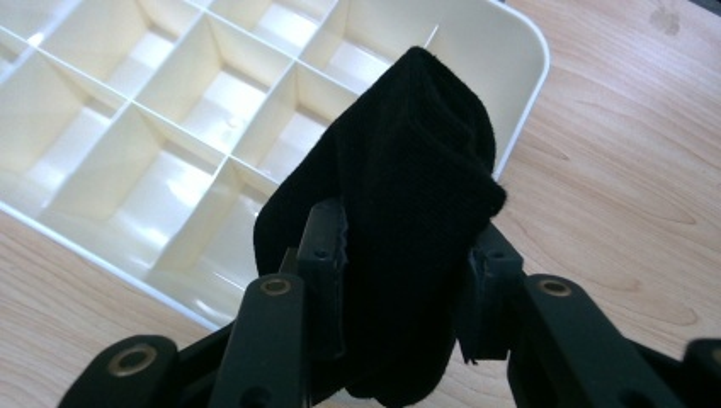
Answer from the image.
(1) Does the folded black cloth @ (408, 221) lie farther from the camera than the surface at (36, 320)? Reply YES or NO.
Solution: NO
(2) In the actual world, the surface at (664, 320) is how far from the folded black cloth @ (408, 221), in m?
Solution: 0.252 metres
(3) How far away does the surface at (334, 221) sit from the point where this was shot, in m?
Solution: 0.088 metres
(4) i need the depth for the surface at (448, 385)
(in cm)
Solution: 21.3 centimetres
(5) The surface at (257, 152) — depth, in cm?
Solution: 21.8 centimetres
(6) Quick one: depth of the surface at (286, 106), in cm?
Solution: 22.2 centimetres
